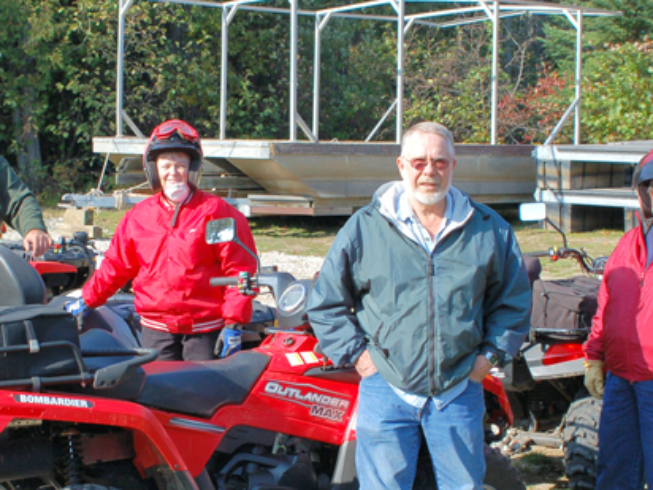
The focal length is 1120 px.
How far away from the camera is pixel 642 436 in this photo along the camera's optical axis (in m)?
4.52

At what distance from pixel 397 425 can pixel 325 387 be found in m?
0.52

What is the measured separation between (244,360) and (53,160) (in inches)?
689

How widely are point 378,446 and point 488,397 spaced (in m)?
0.95

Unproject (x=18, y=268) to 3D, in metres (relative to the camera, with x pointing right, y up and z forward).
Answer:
(-0.99, -0.08, 3.53)

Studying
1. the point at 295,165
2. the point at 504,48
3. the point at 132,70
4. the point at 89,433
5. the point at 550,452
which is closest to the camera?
the point at 89,433

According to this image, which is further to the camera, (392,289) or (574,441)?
(574,441)

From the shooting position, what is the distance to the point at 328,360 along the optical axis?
4161 mm

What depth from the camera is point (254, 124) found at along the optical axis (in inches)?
831

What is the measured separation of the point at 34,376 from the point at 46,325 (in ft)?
0.54

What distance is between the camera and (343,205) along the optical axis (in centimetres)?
1469

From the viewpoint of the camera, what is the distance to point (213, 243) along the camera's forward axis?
15.4ft

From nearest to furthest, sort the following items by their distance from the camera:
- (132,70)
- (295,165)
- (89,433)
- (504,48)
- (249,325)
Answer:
(89,433)
(249,325)
(295,165)
(132,70)
(504,48)

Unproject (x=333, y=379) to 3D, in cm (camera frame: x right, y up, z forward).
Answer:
(3, -51, 419)

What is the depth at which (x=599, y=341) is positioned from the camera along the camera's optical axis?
4.67 meters

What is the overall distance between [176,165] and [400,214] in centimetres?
137

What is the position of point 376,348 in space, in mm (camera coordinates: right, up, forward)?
(166, -344, 3732)

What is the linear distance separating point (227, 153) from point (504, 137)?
11023 millimetres

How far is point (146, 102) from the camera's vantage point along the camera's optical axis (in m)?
19.8

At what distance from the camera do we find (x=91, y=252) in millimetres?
7382

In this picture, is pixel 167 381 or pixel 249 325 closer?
pixel 167 381

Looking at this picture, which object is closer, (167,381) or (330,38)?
(167,381)

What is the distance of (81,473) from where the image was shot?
3.66 meters
